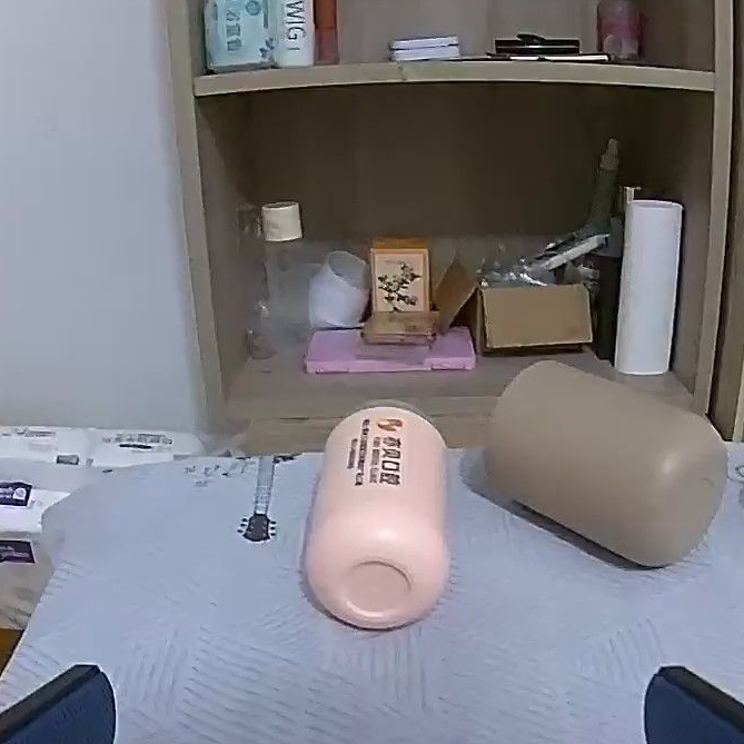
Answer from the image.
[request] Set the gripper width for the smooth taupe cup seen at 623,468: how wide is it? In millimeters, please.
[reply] 72 mm
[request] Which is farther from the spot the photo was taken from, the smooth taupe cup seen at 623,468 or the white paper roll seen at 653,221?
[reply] the white paper roll
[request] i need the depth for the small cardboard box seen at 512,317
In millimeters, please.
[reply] 839 mm
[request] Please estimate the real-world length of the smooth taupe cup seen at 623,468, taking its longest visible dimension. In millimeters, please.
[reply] 118 mm
